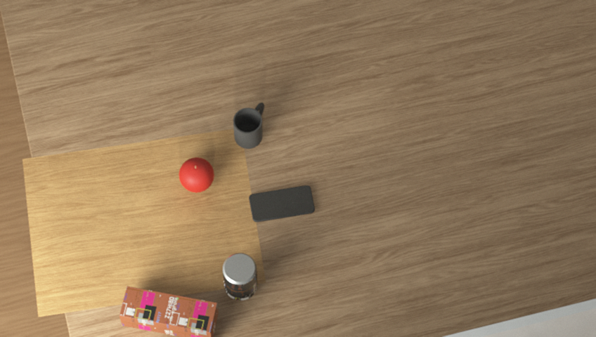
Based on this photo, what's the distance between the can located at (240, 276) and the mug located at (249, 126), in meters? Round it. 0.4 m or so.
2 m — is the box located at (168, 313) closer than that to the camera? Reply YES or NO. NO
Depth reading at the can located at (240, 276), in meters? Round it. 3.6 m from the camera.
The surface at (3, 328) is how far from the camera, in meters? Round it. About 4.6 m.
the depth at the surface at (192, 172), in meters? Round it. 3.7 m.
